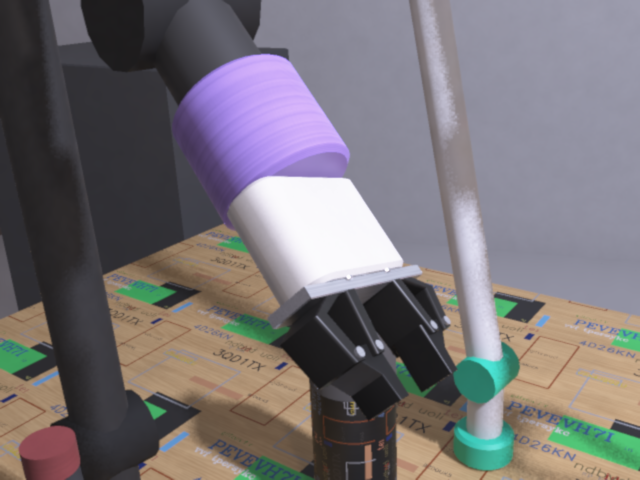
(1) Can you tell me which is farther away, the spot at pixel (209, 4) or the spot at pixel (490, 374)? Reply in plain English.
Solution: Between the spot at pixel (209, 4) and the spot at pixel (490, 374), the one lying at greater depth is the spot at pixel (490, 374).
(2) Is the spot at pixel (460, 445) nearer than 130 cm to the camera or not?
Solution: Yes
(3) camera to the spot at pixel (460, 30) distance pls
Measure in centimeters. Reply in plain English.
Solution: The estimated depth of the spot at pixel (460, 30) from the camera is 326.3 cm.
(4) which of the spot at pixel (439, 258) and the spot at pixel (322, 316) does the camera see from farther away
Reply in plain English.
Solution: Between the spot at pixel (439, 258) and the spot at pixel (322, 316), the greater distance from the camera belongs to the spot at pixel (439, 258).
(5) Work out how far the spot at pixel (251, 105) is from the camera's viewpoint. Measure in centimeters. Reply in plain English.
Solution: The image puts the spot at pixel (251, 105) at a depth of 31.9 cm.
